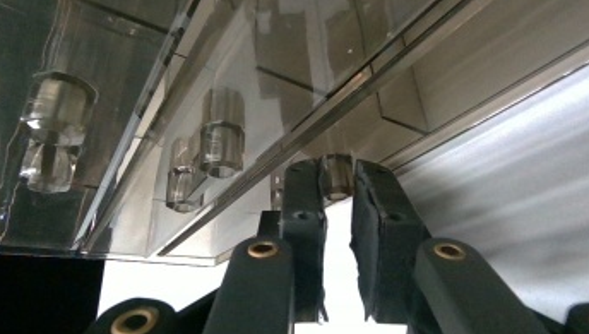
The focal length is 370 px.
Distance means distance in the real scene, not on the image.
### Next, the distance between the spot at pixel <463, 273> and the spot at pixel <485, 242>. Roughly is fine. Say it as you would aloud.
thirty-two millimetres

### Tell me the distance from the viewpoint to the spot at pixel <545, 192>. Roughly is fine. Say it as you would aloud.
seventy-five millimetres

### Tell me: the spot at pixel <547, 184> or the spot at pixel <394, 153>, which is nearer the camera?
the spot at pixel <547, 184>

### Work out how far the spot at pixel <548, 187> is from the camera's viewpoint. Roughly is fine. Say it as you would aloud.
seventy-four millimetres

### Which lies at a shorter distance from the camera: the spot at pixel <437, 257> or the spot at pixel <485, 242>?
the spot at pixel <437, 257>

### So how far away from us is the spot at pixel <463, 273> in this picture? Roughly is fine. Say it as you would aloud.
fifty-seven millimetres

